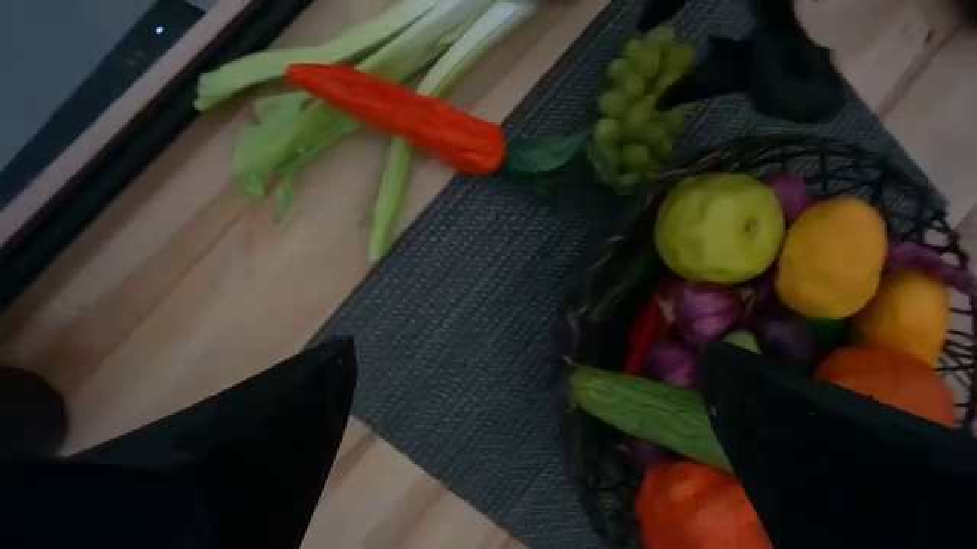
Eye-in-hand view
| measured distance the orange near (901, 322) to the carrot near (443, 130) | 0.330 m |
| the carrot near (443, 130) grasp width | 0.029 m |
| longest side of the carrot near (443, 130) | 0.144 m |
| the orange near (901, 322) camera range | 0.325 m |
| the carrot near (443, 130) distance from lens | 0.325 m |
